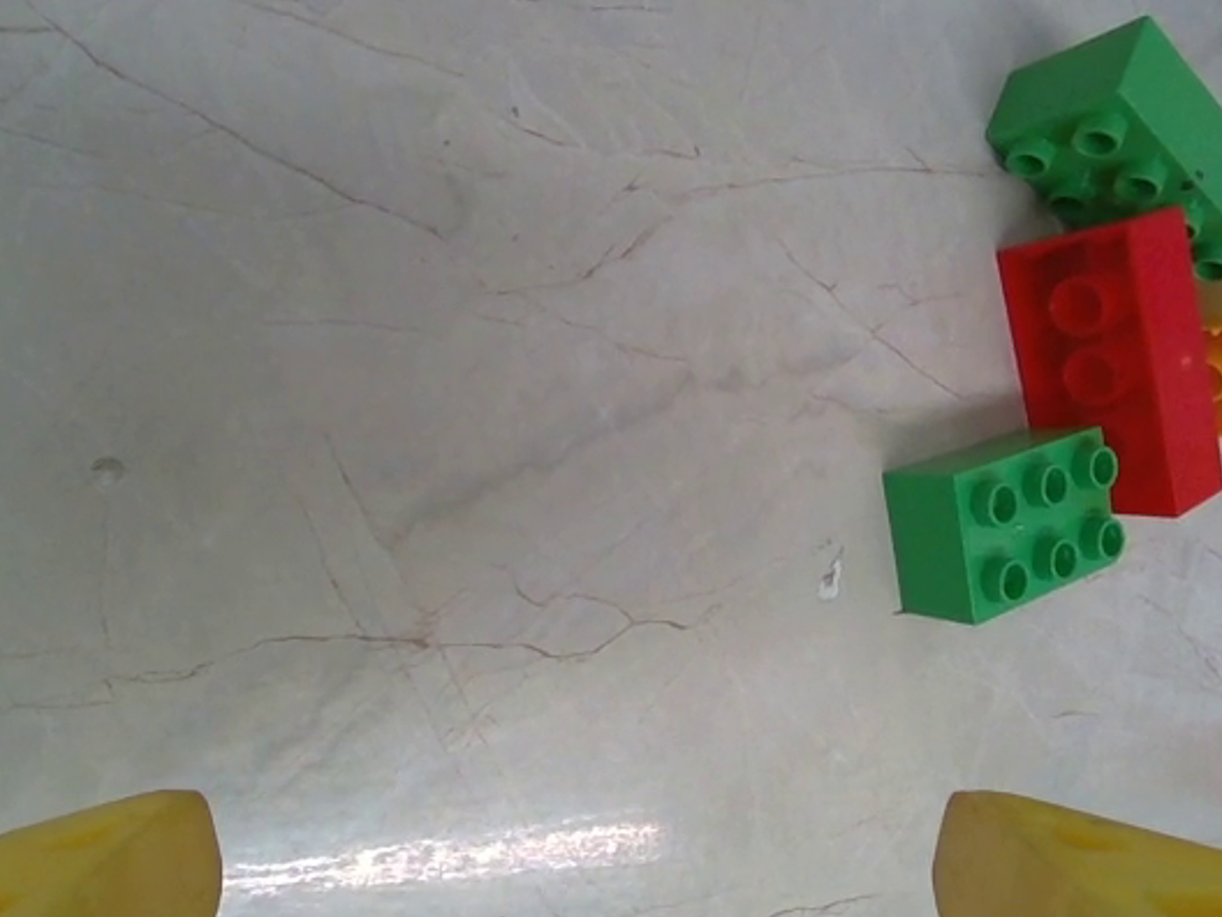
Let me know the depth of the green brick at pixel column 1003, row 519. No need to be exact. Tell me briefly.
Close to 18 cm.
Roughly how far is the green brick at pixel column 1003, row 519 from the red block at pixel column 1100, row 299 in the actual scene? No need to be exact. Tell me briefly.
About 6 cm.
What does the red block at pixel column 1100, row 299 measure lengthwise? No need to be exact. Answer in a sentence.
That's around 6 cm.
